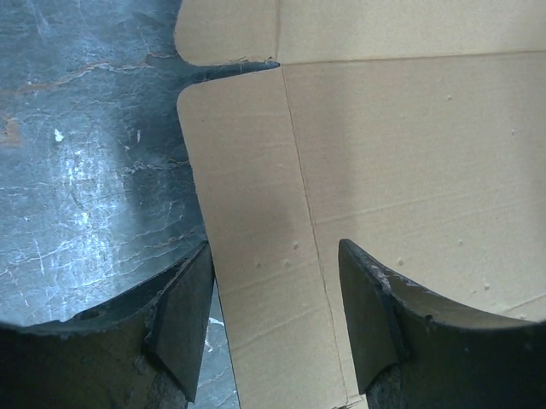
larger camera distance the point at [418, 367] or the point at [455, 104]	The point at [455, 104]
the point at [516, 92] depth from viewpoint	224 millimeters
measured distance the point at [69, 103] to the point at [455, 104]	213 millimeters
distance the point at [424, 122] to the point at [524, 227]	112 millimeters
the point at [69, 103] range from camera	144 millimeters
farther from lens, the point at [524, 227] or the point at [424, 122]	The point at [524, 227]
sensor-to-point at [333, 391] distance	175 millimeters
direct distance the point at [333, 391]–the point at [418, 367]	130 millimeters
